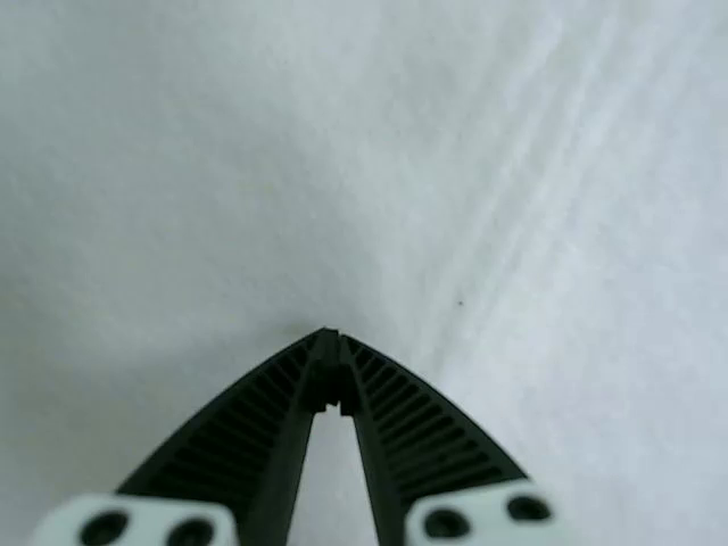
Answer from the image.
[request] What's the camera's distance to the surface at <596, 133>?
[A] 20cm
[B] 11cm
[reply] [B] 11cm
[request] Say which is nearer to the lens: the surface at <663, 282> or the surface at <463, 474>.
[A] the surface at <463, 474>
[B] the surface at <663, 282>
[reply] [A] the surface at <463, 474>
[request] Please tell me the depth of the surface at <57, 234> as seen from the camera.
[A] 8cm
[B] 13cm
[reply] [B] 13cm
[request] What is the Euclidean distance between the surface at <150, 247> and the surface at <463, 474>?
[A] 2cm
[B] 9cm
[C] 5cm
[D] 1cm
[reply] [B] 9cm
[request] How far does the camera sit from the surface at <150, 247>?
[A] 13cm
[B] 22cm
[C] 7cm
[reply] [A] 13cm
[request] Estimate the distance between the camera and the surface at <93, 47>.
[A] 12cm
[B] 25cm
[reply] [A] 12cm
